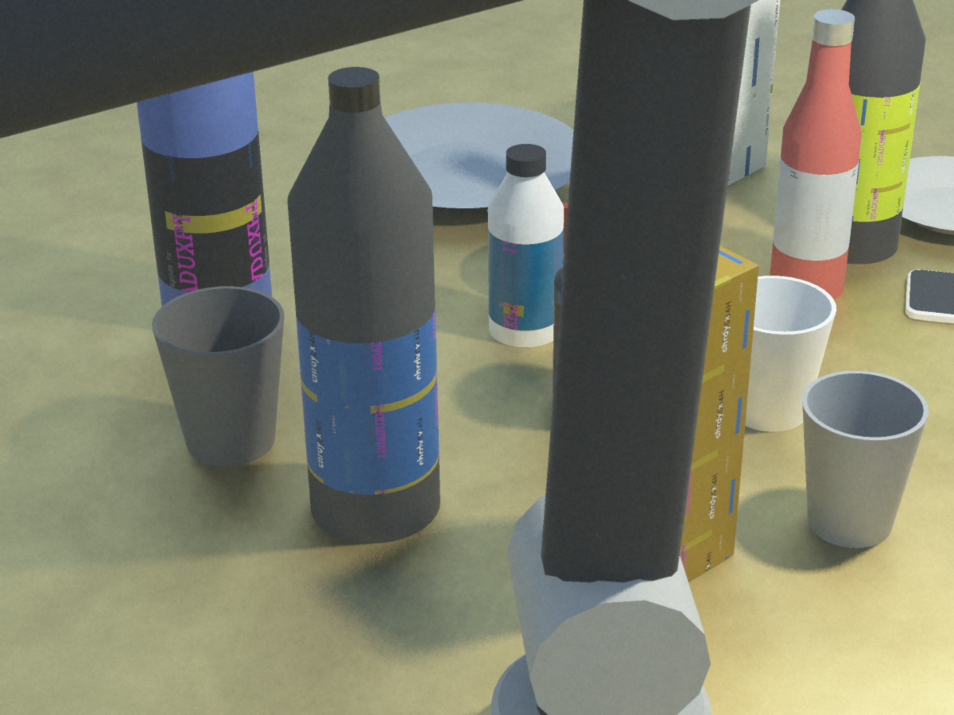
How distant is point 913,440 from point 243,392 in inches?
17.39

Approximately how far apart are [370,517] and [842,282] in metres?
0.481

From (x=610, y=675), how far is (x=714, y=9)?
35.9cm

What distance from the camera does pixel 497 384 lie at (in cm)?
131.9

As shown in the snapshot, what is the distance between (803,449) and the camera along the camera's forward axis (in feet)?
4.087

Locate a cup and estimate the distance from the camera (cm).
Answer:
[855, 465], 110.7 cm

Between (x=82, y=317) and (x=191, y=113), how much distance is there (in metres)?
0.223

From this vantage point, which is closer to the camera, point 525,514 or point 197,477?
point 525,514

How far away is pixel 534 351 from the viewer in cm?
135.8

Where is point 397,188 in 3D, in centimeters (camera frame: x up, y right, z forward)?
(10.0, -4.7, 104.3)

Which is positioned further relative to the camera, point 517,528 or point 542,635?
point 517,528

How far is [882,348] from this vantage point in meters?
1.357

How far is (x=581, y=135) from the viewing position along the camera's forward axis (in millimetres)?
785

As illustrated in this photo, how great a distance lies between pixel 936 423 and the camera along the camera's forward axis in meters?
1.271

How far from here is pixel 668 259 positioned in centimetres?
79.4

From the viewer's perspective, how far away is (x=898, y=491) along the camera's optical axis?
113.2 centimetres

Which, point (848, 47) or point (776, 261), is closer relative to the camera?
point (848, 47)

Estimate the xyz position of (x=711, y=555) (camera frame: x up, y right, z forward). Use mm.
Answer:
(-127, 149, 1129)
